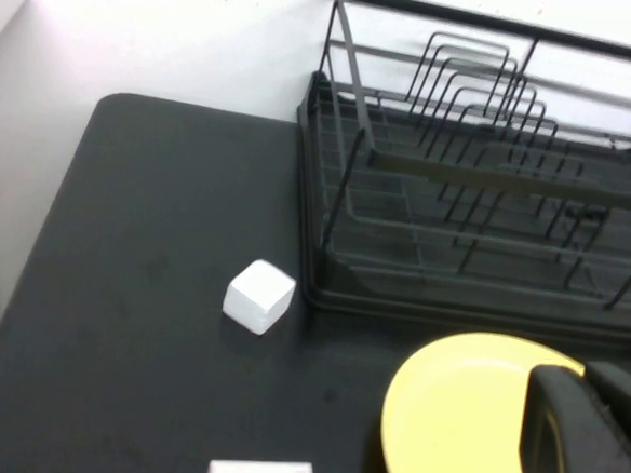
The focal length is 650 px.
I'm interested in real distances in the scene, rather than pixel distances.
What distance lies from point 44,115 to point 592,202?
0.54 metres

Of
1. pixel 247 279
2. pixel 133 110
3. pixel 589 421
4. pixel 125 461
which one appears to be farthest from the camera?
pixel 133 110

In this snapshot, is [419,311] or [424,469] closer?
[424,469]

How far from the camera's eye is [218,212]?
0.54 meters

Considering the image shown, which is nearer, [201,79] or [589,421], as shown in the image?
[589,421]

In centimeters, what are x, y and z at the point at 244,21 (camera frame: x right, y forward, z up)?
(-6.9, 64.1, 20.9)

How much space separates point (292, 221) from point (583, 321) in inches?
9.73

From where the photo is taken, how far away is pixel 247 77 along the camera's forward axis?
2.229 ft

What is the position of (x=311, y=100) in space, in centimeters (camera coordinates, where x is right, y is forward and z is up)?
(-0.4, 67.5, 14.0)

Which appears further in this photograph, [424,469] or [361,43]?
[361,43]

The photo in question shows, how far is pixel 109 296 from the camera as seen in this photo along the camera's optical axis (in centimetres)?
44.4

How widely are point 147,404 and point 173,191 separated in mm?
214

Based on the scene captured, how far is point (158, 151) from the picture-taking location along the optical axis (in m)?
0.59

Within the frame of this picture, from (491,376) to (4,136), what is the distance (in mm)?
552

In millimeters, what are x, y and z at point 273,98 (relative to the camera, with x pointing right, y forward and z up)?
(-44, 699, 147)

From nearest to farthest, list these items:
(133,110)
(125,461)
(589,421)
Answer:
(589,421) → (125,461) → (133,110)

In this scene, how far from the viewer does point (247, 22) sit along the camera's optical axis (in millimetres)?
641

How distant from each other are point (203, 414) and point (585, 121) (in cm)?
60.2

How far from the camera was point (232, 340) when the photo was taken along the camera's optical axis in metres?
0.44

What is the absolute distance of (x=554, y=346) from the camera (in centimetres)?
50.2

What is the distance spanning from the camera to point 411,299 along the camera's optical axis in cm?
48.7

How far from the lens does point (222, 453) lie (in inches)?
14.66

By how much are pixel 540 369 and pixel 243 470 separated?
259 millimetres
